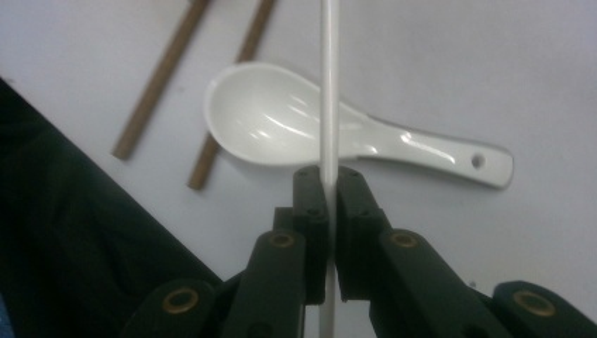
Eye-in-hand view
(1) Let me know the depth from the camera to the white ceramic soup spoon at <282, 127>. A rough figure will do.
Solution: 0.13 metres
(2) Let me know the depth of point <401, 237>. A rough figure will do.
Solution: 0.07 metres
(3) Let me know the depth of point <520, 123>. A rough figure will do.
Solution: 0.14 metres
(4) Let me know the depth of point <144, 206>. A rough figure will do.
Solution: 0.15 metres
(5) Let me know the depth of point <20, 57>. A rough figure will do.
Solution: 0.16 metres
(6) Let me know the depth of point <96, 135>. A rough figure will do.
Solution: 0.15 metres
